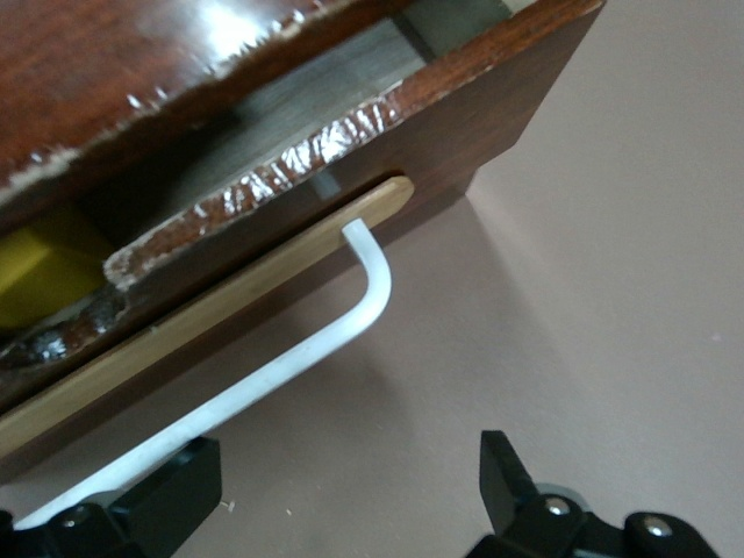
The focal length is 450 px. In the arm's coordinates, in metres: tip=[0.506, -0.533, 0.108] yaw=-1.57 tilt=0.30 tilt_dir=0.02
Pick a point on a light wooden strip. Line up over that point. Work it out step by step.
Light wooden strip: pixel (154, 343)
Spot straight below the gripper: (361, 424)
Offset right in the picture ≈ -0.064 m
Offset up in the picture ≈ 0.040 m
Picture right, in the arm's axes = (cos(yaw), sin(yaw)) = (cos(-1.57), sin(-1.57)) = (0.001, -1.000)
Picture up, in the arm's axes = (-sin(yaw), cos(yaw)) = (1.000, 0.001)
Move = offset right * picture right + offset up * picture up = -0.064 * (0.001, -1.000) + 0.040 * (1.000, 0.001) = (0.040, 0.064) m
Target = tip + move = (0.506, -0.533) + (0.040, 0.064) = (0.546, -0.469) m
Distance to move = sqrt(0.040^2 + 0.064^2) = 0.075 m
Lined up already (within 0.02 m)? 0.075 >= 0.02, so no
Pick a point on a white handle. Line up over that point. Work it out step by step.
White handle: pixel (350, 326)
Spot straight below the gripper: (361, 424)
Offset right in the picture ≈ 0.004 m
Offset up in the picture ≈ 0.044 m
Picture right, in the arm's axes = (cos(yaw), sin(yaw)) = (cos(-1.57), sin(-1.57)) = (0.001, -1.000)
Picture up, in the arm's axes = (-sin(yaw), cos(yaw)) = (1.000, 0.001)
Move = offset right * picture right + offset up * picture up = 0.004 * (0.001, -1.000) + 0.044 * (1.000, 0.001) = (0.044, -0.004) m
Target = tip + move = (0.506, -0.533) + (0.044, -0.004) = (0.550, -0.537) m
Distance to move = sqrt(0.044^2 + (-0.004)^2) = 0.044 m
Lined up already (within 0.02 m)? 0.044 >= 0.02, so no
